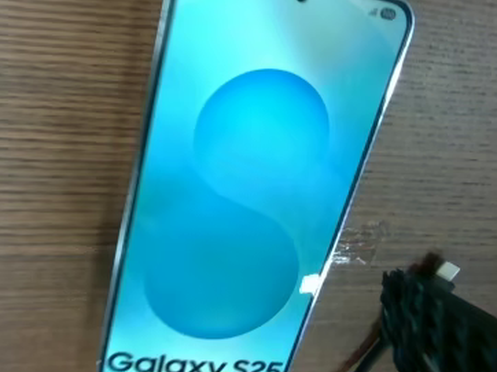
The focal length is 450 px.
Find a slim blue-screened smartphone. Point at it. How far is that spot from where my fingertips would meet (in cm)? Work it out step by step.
Where the fingertips would meet: at (180, 293), depth ~ 9.5 cm
Slim blue-screened smartphone: at (283, 40), depth ~ 12.3 cm
Ahead = object depth - fingertip depth = 12.3 - 9.5 = 2.8 cm
Right of the fingertips ~ 2.8 cm
Down from the fingertips ~ -6.0 cm
Distance = sqrt(ahead**2 + right**2 + down**2) = sqrt(2.8**2 + 2.8**2 + (-6.0)**2) = 7.2 cm
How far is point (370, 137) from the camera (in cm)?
13.7
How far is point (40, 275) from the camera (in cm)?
14.6
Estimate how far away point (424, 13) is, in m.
0.137
